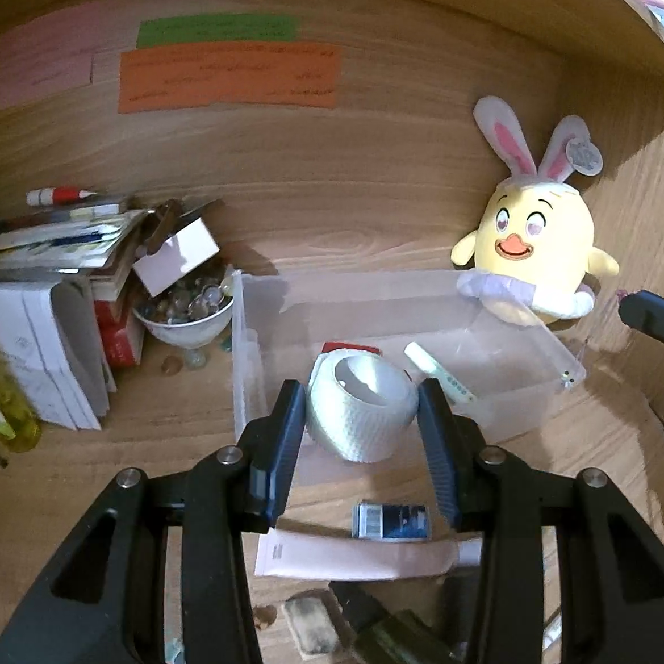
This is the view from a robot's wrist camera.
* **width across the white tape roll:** 35 mm.
